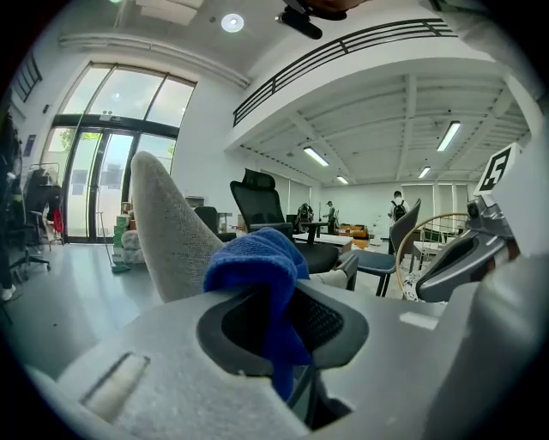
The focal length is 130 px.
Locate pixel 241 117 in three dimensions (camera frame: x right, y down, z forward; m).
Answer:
(-0.861, -2.548, 2.724)

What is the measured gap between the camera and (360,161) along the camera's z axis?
136.87 inches

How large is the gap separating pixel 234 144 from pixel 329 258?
3.021 meters

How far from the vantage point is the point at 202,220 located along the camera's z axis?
1.605 meters

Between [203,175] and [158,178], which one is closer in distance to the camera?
[158,178]

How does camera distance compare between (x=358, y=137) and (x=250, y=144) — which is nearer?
(x=358, y=137)

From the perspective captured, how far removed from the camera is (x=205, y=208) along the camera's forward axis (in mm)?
1598

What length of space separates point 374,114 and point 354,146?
121.1cm

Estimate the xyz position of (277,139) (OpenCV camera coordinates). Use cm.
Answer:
(4.2, -190.9, 285.6)

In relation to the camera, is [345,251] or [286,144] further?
[286,144]

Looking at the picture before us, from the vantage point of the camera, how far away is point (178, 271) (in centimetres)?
11.2

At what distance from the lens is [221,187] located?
116.18 inches

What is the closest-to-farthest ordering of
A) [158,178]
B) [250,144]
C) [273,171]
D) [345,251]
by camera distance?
1. [158,178]
2. [345,251]
3. [250,144]
4. [273,171]

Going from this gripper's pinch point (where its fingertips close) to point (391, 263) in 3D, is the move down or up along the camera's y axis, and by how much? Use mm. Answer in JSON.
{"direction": "down", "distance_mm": 221}

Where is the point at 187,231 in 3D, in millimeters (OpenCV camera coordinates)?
(-76, 11, 99)

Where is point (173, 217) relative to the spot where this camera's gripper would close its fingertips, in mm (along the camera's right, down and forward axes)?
(-97, -54, -13)

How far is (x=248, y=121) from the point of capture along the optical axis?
2.211 metres

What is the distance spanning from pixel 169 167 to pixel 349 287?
3.473 metres

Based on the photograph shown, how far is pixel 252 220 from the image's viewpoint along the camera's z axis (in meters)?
0.927

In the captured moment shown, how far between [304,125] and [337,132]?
80.0 cm

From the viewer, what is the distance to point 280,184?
4.382m

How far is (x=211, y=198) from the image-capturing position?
9.171 ft

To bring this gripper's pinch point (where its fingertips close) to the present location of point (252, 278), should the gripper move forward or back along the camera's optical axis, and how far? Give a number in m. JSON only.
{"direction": "back", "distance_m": 0.028}

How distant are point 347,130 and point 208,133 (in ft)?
10.161

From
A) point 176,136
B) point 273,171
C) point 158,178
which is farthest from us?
point 273,171

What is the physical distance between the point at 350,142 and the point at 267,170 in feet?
8.052

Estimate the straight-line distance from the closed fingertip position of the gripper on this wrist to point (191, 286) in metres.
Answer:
0.099
